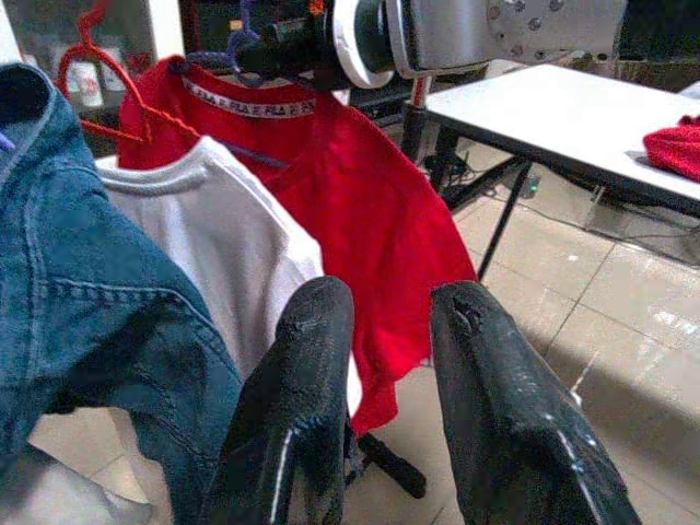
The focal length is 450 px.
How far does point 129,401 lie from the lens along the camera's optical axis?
295 mm

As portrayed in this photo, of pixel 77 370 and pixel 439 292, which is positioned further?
pixel 77 370

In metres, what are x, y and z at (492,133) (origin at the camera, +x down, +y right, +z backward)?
(-0.194, 0.215, -0.668)

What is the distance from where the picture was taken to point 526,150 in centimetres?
65.0

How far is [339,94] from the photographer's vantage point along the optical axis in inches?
14.70

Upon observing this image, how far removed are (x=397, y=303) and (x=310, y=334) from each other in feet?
1.091

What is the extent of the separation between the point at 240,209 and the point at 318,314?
9.54 inches

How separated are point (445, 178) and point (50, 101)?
2.233ft

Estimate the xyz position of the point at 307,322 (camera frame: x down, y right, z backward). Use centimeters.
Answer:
(1.0, -0.7, -7.4)

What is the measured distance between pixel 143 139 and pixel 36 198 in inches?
8.38

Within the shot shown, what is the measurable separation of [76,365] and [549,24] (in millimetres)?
314

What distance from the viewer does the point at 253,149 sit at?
398 millimetres

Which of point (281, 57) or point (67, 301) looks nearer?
point (67, 301)

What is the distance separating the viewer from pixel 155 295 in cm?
24.6

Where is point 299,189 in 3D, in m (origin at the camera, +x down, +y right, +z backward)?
(-0.061, -0.043, -0.376)

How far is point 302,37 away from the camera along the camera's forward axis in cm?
29.8

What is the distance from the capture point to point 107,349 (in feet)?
0.853

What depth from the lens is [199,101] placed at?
39.9 centimetres

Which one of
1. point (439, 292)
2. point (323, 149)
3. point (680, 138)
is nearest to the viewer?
point (439, 292)

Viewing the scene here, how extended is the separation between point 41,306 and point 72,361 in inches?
1.37

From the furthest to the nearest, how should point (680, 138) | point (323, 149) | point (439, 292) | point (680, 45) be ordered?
point (680, 138), point (323, 149), point (680, 45), point (439, 292)

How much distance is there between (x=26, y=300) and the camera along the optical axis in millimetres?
216
